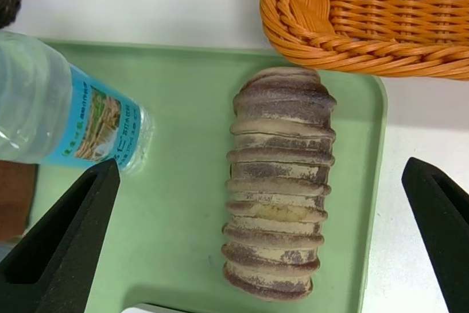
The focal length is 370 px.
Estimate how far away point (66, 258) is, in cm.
8.6
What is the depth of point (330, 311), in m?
0.261
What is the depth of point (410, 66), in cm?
17.9
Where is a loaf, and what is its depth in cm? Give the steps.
Position in the image: (279, 180)
Edge pixels: (229, 178), (330, 189)
Span in pixels = √((330 - 229)² + (189 - 178)²) = 102 px
Real span ≈ 6.6 cm
Depth = focal length × real span / span in pixels = 370 × 6.6 / 102 = 23.9 cm
